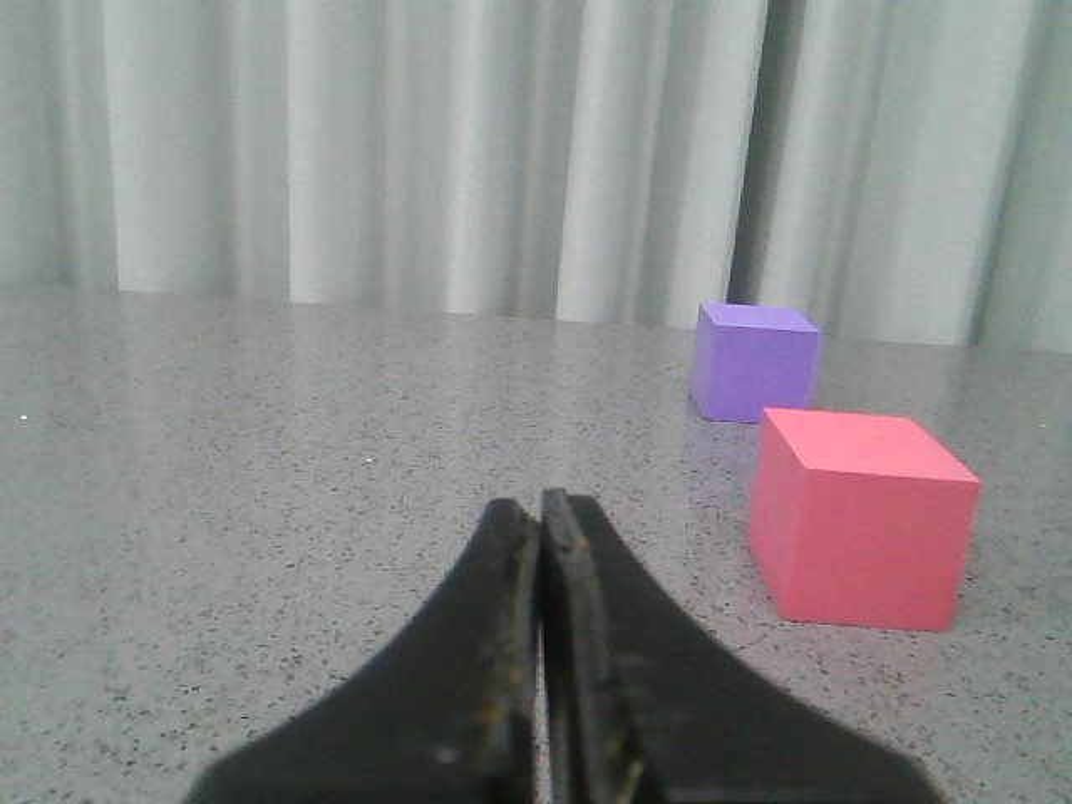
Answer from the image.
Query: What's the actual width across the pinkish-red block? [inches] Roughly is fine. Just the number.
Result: 3
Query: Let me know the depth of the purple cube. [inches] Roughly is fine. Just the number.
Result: 19
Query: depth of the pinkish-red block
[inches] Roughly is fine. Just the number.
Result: 11
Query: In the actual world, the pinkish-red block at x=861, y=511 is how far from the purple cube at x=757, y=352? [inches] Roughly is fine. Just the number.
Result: 8
